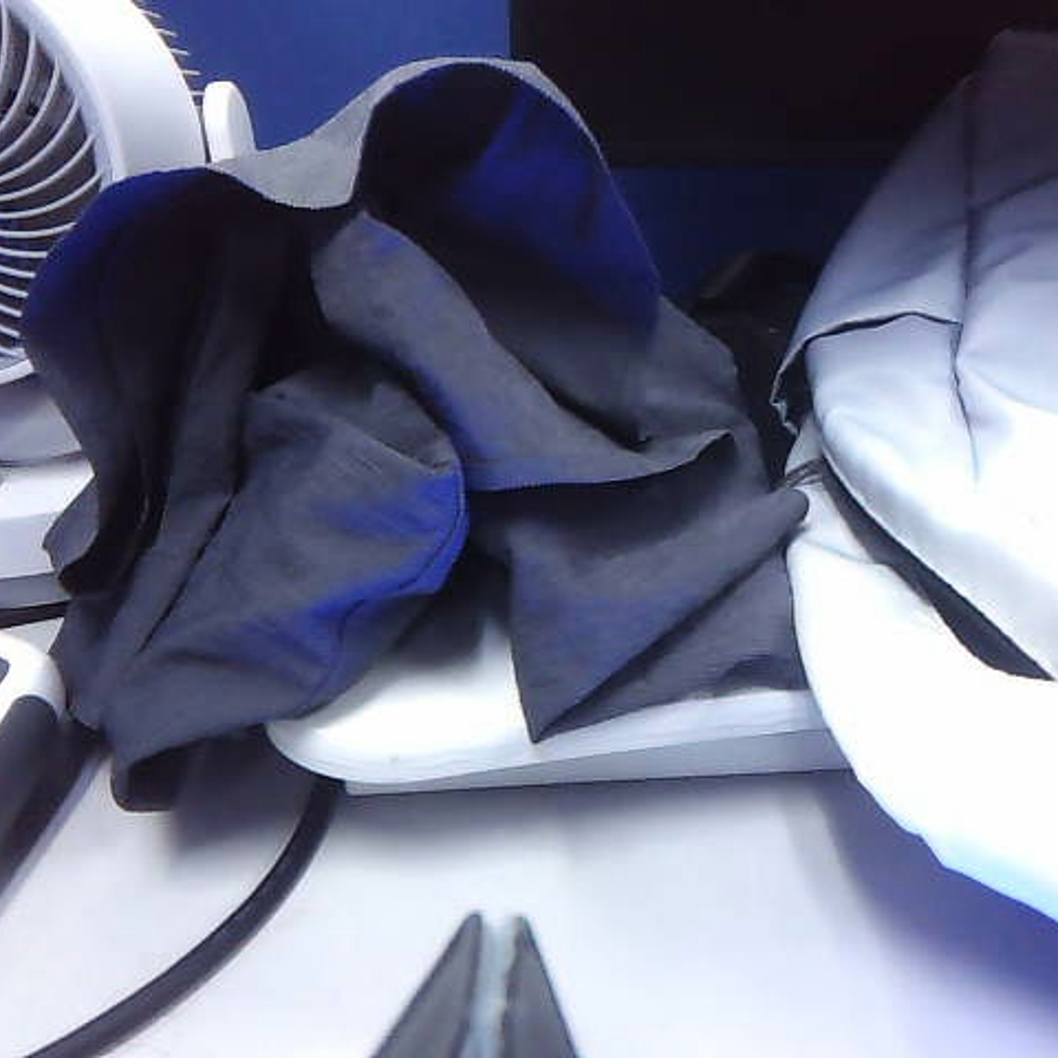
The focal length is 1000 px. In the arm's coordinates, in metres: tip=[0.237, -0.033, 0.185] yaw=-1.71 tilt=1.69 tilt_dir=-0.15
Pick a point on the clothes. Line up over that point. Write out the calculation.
Clothes: pixel (424, 463)
Spot straight below the gripper: below the picture
Offset right in the picture: about -0.044 m
Offset up in the picture: about 0.215 m
Picture right, in the arm's axes = (cos(yaw), sin(yaw)) = (cos(-1.71), sin(-1.71)) = (-0.139, -0.990)
Picture up, in the arm's axes = (-sin(yaw), cos(yaw)) = (0.990, -0.139)
Move = offset right * picture right + offset up * picture up = -0.044 * (-0.139, -0.990) + 0.215 * (0.990, -0.139) = (0.219, 0.014) m
Goal = tip + move = (0.237, -0.033) + (0.219, 0.014) = (0.456, -0.019) m
Length of the move = sqrt(0.219^2 + 0.014^2) = 0.219 m
Lined up already (within 0.02 m)? 0.219 >= 0.02, so no
